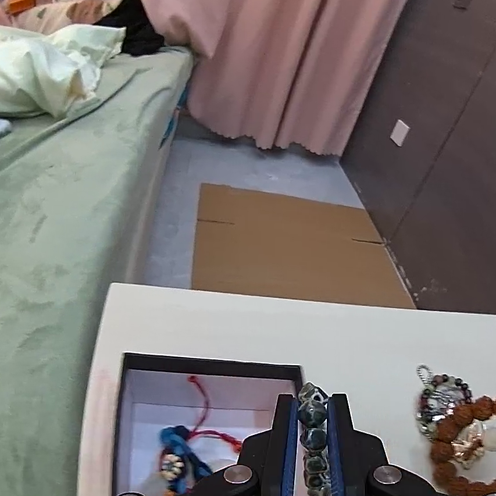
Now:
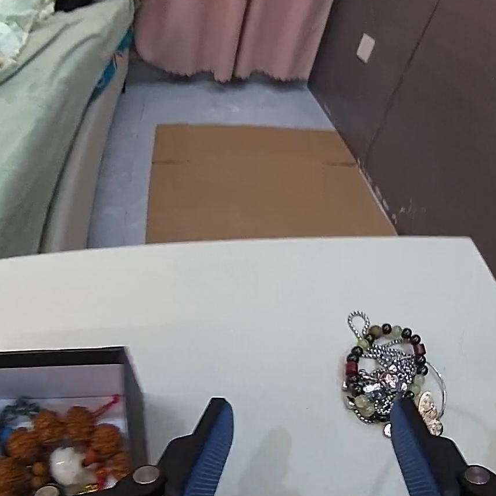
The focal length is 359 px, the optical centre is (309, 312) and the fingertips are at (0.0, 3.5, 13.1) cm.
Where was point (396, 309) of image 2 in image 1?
[448, 365]
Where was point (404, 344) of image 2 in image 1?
[456, 391]
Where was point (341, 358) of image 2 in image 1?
[415, 395]
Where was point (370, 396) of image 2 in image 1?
[438, 423]
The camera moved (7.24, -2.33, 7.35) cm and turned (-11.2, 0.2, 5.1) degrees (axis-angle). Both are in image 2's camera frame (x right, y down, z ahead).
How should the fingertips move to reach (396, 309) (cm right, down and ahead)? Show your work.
In image 1: (448, 365)
Lens distortion: too large to triangulate
Depth by eye ≈ 26.2 cm
Right of the camera ≈ 6.5 cm
Down from the camera ≈ -0.2 cm
Offset = (right, down, depth) - fingertips = (6.5, -0.2, 26.2) - (0.0, 3.5, 13.1) = (6.5, -3.7, 13.1) cm
Between the fingers? no
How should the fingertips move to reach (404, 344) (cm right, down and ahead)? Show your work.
In image 1: (456, 391)
Lens distortion: too large to triangulate
Depth by eye ≈ 23.7 cm
Right of the camera ≈ 6.4 cm
Down from the camera ≈ 2.2 cm
Offset = (right, down, depth) - fingertips = (6.4, 2.2, 23.7) - (0.0, 3.5, 13.1) = (6.4, -1.3, 10.6) cm
Between the fingers? no
